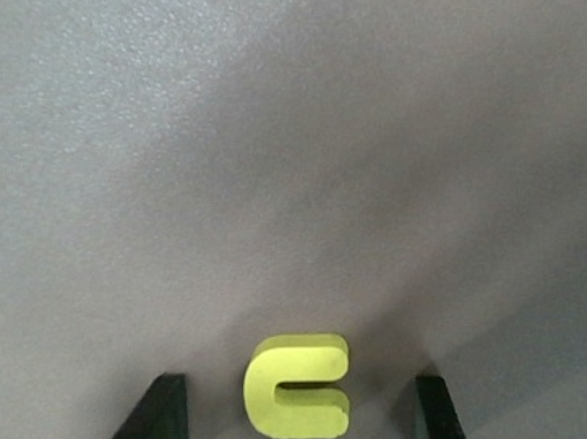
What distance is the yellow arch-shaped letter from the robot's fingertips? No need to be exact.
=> Around 2 centimetres
